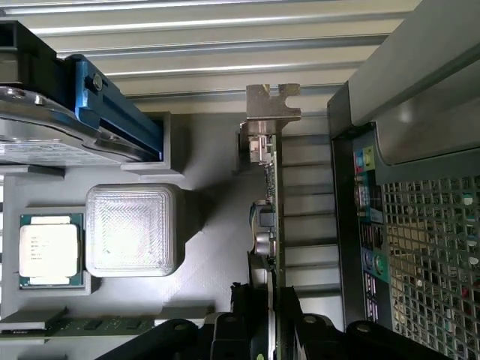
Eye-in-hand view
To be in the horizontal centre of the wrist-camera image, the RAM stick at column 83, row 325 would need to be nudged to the right.
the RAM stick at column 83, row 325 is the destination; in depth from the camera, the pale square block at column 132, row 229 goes farther
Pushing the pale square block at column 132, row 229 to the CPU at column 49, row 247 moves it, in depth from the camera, farther
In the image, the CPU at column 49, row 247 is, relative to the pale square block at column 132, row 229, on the left.
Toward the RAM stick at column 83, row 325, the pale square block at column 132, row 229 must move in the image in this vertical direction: down.
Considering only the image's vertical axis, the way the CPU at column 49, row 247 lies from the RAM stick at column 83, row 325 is up.
